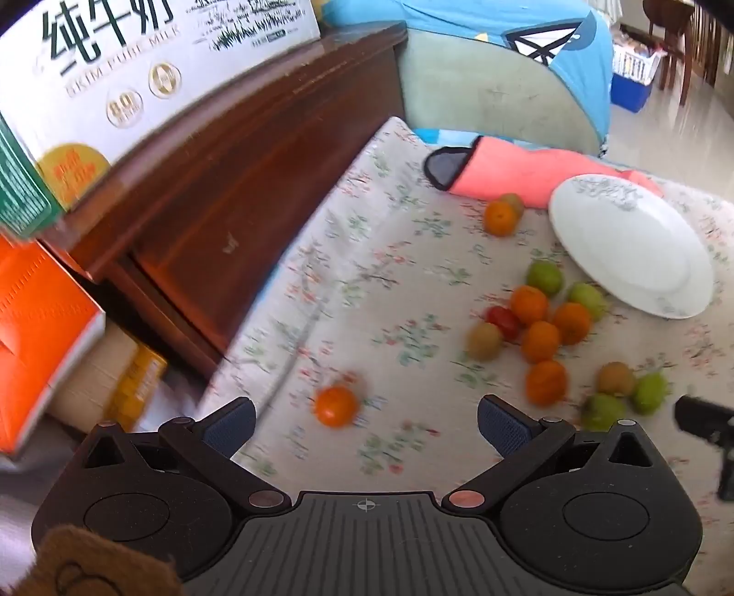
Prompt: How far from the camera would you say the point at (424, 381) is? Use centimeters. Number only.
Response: 22.8

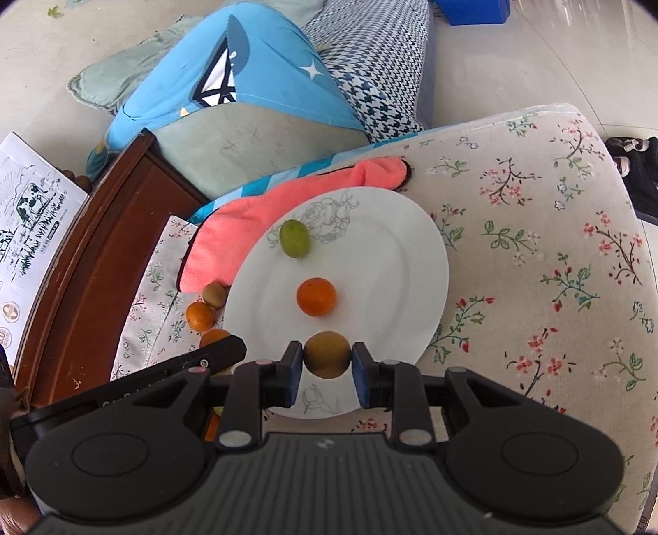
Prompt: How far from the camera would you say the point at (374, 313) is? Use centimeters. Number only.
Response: 21.7

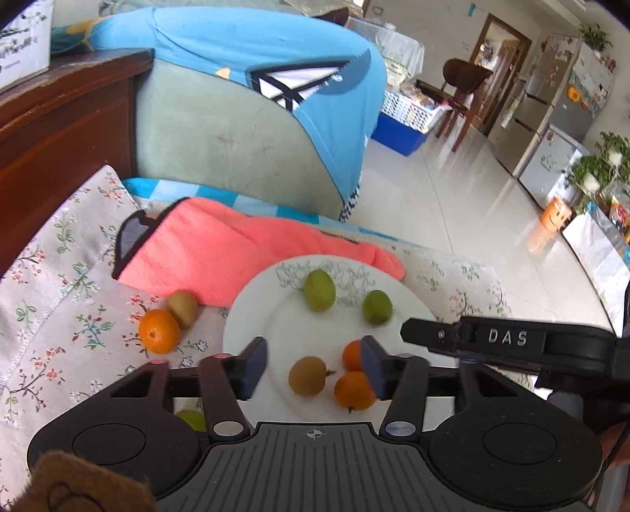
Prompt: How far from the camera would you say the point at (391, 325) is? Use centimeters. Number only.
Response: 27.3

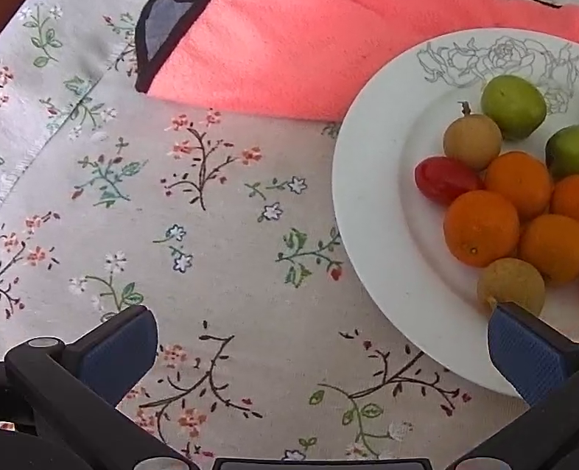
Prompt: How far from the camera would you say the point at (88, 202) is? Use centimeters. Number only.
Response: 27.0

